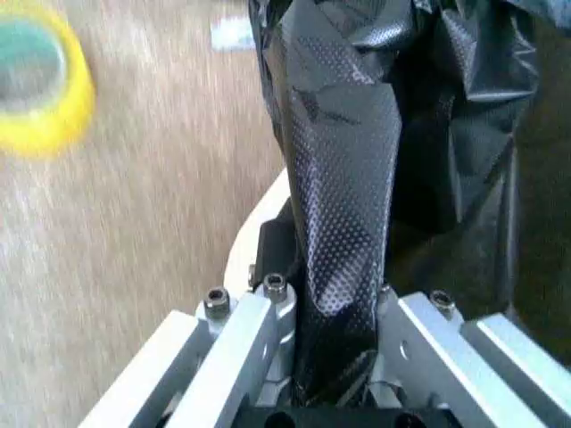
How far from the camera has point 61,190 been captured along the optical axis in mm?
326

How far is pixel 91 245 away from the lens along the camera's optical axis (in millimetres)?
325

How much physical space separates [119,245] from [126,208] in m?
0.034

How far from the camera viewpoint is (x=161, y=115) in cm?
37.6

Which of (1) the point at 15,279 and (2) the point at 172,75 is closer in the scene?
(1) the point at 15,279

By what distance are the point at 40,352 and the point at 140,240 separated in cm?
12.4

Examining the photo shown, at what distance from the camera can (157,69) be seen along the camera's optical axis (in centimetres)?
38.5

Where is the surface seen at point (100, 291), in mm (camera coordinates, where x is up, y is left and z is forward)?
(-62, 202, 320)

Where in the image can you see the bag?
(343,168)

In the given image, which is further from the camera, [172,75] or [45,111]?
[172,75]

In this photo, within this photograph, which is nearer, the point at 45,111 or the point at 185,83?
the point at 45,111

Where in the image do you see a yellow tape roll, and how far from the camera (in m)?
[40, 85], 0.317 m

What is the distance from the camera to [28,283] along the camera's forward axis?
30.2 cm

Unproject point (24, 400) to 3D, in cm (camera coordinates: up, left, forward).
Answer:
(-13.5, 25.2, 28.3)

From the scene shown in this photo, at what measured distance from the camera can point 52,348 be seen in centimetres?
29.7

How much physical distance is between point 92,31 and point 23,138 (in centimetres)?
13.4

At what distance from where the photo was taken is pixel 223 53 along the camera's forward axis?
42.1cm

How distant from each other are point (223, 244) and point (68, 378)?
189 mm

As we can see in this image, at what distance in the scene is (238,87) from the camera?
1.374 ft
